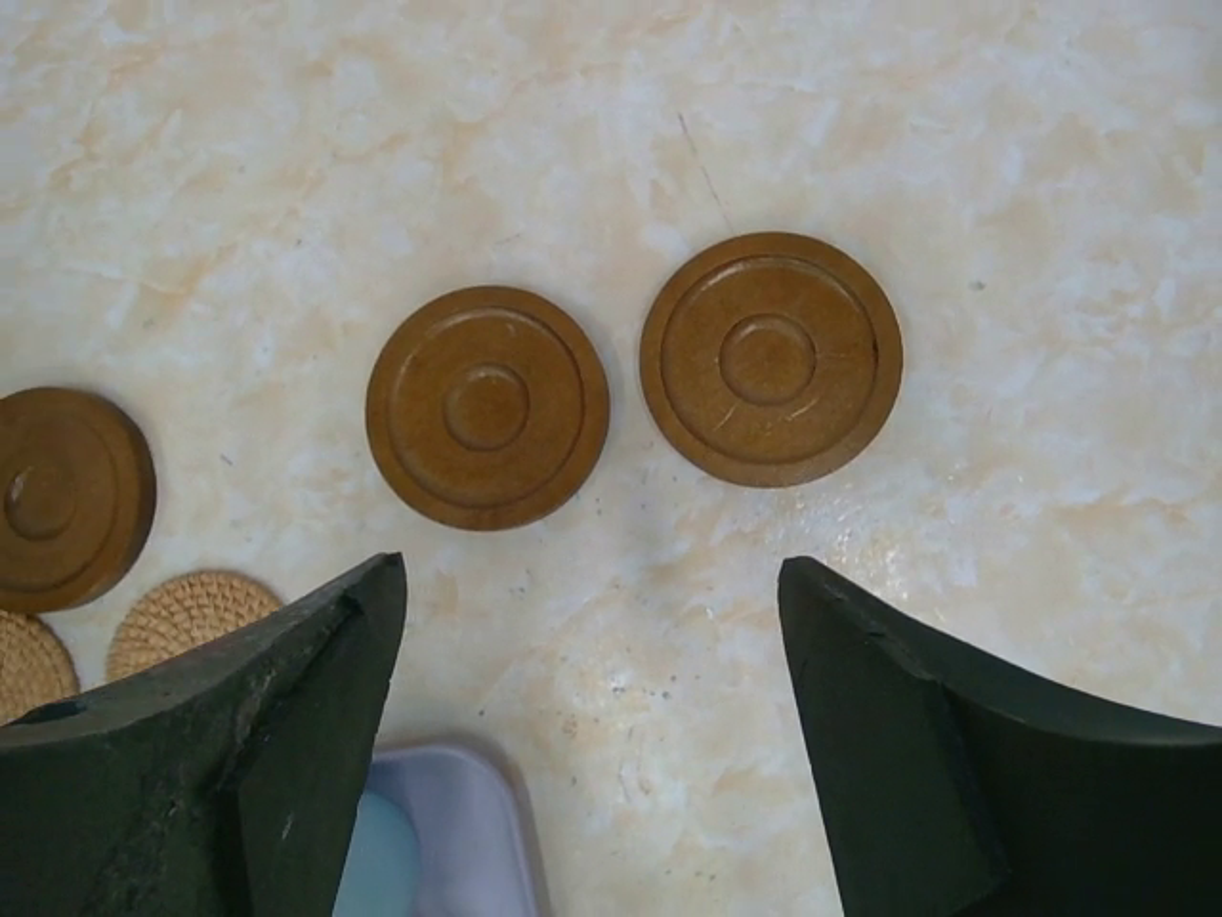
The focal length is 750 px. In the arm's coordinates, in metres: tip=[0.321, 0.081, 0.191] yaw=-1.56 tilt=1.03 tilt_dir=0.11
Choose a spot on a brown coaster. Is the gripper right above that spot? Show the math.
Brown coaster: at (770, 342)
Spot straight below the gripper: (661, 571)
Offset right in the image ≈ 0.047 m
Offset up in the image ≈ 0.096 m
Image right, in the arm's axes = (cos(yaw), sin(yaw)) = (cos(-1.56), sin(-1.56)) = (0.011, -1.000)
Image up, in the arm's axes = (-sin(yaw), cos(yaw)) = (1.000, 0.011)
Move = offset right × image right + offset up × image up = 0.047 × (0.011, -1.000) + 0.096 × (1.000, 0.011) = (0.097, -0.046) m
Goal = tip + move = (0.321, 0.081) + (0.097, -0.046) = (0.418, 0.035) m
Length of the move = √(0.097² + (-0.046)²) = 0.107 m
Lined up (within 0.02 m)? 0.107 ≥ 0.02, so no
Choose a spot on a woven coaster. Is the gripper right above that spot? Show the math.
Woven coaster: at (193, 610)
Spot straight below the gripper: (661, 571)
Offset right in the image ≈ -0.216 m
Offset up in the image ≈ -0.021 m
Image right, in the arm's axes = (cos(yaw), sin(yaw)) = (cos(-1.56), sin(-1.56)) = (0.011, -1.000)
Image up, in the arm's axes = (-sin(yaw), cos(yaw)) = (1.000, 0.011)
Move = offset right × image right + offset up × image up = -0.216 × (0.011, -1.000) + (-0.021) × (1.000, 0.011) = (-0.023, 0.216) m
Goal = tip + move = (0.321, 0.081) + (-0.023, 0.216) = (0.298, 0.297) m
Length of the move = √((-0.023)² + 0.216²) = 0.217 m
Lined up (within 0.02 m)? 0.217 ≥ 0.02, so no
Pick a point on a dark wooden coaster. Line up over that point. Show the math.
Dark wooden coaster: at (79, 482)
Spot straight below the gripper: (661, 571)
Offset right in the image ≈ -0.278 m
Offset up in the image ≈ 0.038 m
Image right, in the arm's axes = (cos(yaw), sin(yaw)) = (cos(-1.56), sin(-1.56)) = (0.011, -1.000)
Image up, in the arm's axes = (-sin(yaw), cos(yaw)) = (1.000, 0.011)
Move = offset right × image right + offset up × image up = -0.278 × (0.011, -1.000) + 0.038 × (1.000, 0.011) = (0.035, 0.278) m
Goal = tip + move = (0.321, 0.081) + (0.035, 0.278) = (0.356, 0.359) m
Length of the move = √(0.035² + 0.278²) = 0.280 m
Already lined up (within 0.02 m)? 0.280 ≥ 0.02, so no
